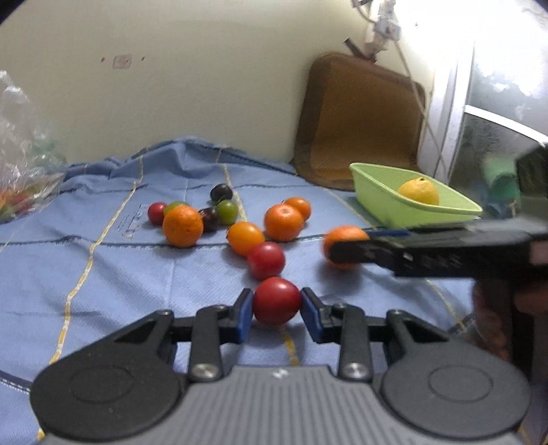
### Moving the yellow citrus fruit at 419,189 and the red tomato at 276,299 only sideways so that one eclipses the other as seen from the camera, which does the eclipsing, the yellow citrus fruit at 419,189 or the red tomato at 276,299?
The red tomato

### To tow the green tub at 377,184 further from the centre of the photo, which side of it should the rope be tied to, left or right?
Right

### If the robot kept only the right half of the image, would the green tub at 377,184 still be visible?
Yes

### Which piece, right or left, would the yellow citrus fruit at 419,189 land in if the picture were sliced top to bottom at a point between the red tomato at 276,299 and the yellow citrus fruit at 419,189?
Right

### With only the camera's flash lighting them and equally reflective surfaces, which should I tell someone will look brighter, the red tomato at 276,299 or the yellow citrus fruit at 419,189?
The red tomato

